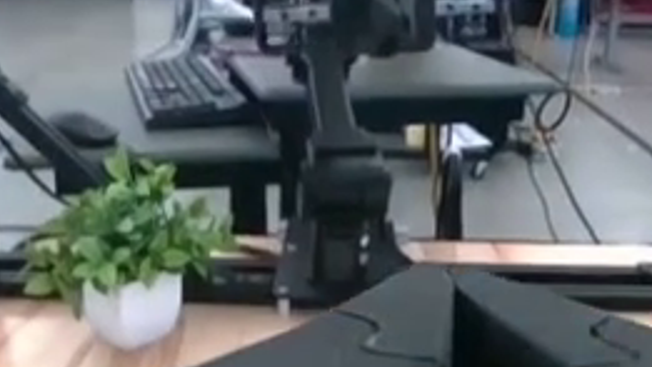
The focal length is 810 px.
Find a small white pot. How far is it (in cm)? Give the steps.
Pixel: (133, 310)
Endpoints: (84, 322), (180, 307)
Size in pixels = √((180 - 84)² + (322 - 307)²) = 97 px
Physical size ≈ 8.3 cm
Depth = focal length · physical size / size in pixels = 810 · 8.3 / 97 = 69.3 cm
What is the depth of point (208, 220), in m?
0.73
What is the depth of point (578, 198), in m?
3.86
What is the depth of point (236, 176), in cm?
114.0
